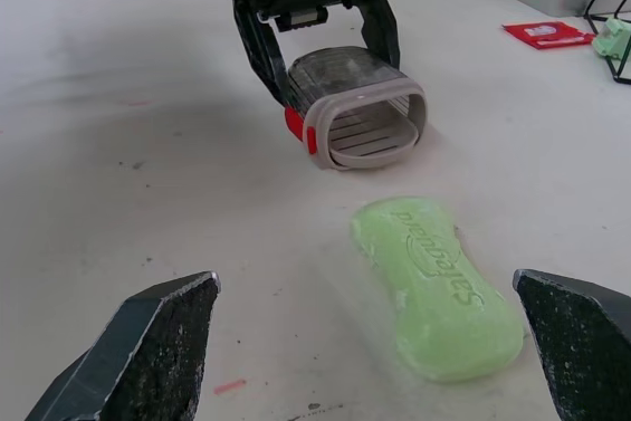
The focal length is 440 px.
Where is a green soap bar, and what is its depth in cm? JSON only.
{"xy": [460, 332], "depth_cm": 15.1}
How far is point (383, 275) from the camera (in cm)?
18.1
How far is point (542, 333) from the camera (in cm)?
9.3
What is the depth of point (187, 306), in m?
0.083
